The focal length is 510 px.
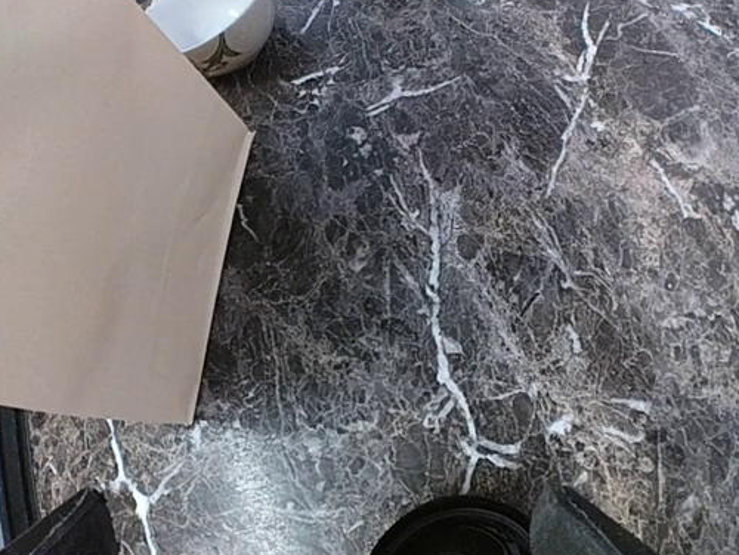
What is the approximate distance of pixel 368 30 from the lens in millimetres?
364

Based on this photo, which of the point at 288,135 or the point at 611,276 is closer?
the point at 611,276

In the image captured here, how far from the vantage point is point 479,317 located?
278mm

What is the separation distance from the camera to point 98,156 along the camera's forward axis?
0.216 metres

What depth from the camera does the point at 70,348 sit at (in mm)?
209

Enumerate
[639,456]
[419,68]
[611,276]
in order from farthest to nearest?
[419,68] → [611,276] → [639,456]

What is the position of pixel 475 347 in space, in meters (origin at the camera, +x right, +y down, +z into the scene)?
(0.058, 0.038, 0.273)

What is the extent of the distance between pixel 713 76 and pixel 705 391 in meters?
0.211

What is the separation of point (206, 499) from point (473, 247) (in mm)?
224

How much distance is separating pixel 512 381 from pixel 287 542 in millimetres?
157

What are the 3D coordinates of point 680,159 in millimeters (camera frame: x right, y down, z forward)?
(196, -72, 271)

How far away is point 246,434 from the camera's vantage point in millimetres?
291

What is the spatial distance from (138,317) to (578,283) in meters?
0.244

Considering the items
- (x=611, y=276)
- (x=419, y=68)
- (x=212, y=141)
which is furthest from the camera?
(x=419, y=68)

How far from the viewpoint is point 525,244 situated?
0.928ft

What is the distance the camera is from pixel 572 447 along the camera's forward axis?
243mm

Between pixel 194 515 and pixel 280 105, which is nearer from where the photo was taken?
pixel 194 515

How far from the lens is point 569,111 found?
0.985 feet

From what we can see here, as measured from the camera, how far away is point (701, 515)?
0.693 feet

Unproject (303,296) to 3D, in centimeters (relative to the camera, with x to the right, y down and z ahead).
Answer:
(-4.0, 1.2, 30.9)

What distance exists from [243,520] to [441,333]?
162 millimetres

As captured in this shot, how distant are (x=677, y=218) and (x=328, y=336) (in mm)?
221
